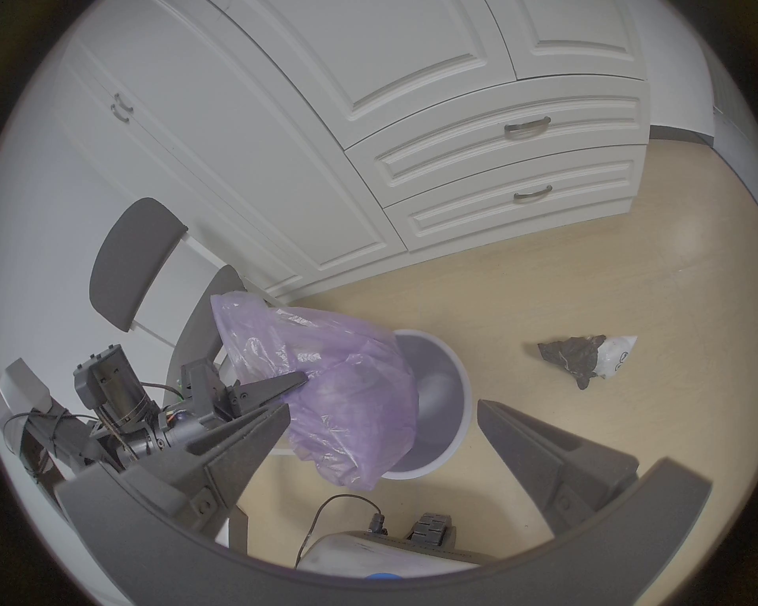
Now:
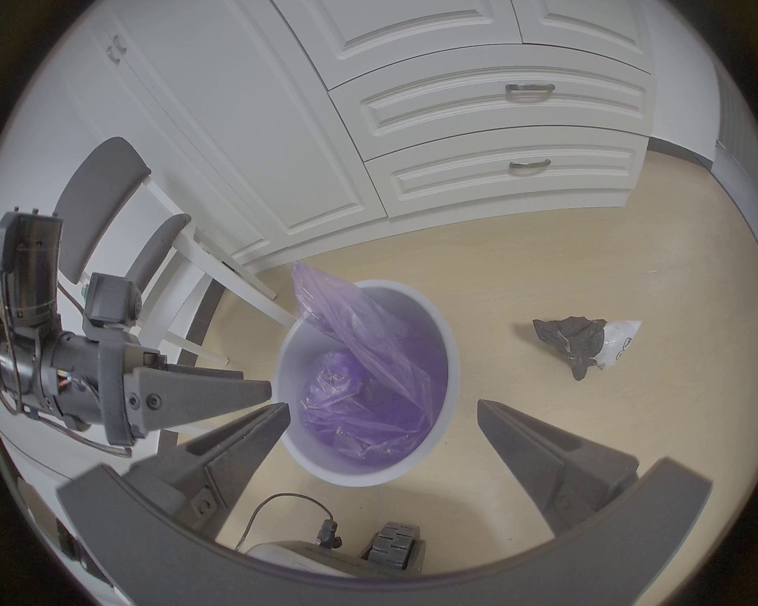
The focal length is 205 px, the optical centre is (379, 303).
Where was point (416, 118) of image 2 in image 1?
[426, 167]
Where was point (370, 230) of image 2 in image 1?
[393, 261]
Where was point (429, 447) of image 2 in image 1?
[452, 450]
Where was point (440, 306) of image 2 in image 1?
[461, 331]
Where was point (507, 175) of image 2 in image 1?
[513, 205]
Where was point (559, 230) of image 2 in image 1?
[565, 248]
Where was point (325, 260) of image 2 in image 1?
[354, 290]
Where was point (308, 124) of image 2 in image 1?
[329, 180]
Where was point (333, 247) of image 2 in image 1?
[360, 277]
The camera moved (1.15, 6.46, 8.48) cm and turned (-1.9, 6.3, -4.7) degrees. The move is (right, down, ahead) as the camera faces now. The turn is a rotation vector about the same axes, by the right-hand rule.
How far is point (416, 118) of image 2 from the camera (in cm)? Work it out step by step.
In image 1: (426, 167)
Lens distortion: too large to triangulate
Estimated depth ≈ 33.5 cm
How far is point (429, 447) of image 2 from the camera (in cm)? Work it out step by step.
In image 1: (452, 450)
Lens distortion: too large to triangulate
Estimated depth ≈ 14.4 cm
